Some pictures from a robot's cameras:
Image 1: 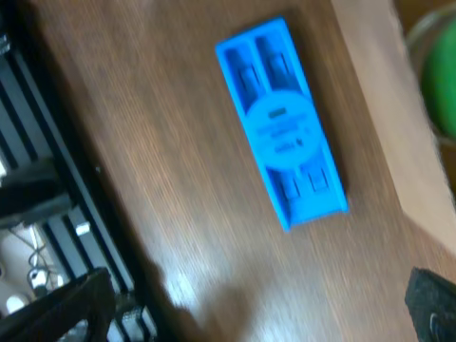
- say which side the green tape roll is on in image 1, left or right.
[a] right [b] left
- a
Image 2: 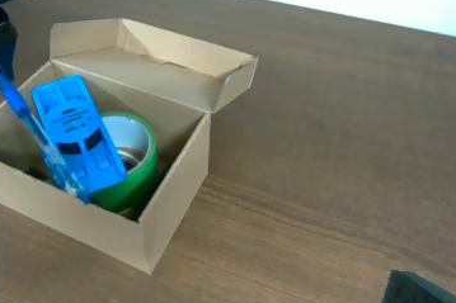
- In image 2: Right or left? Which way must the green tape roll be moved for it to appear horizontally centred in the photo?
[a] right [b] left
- a
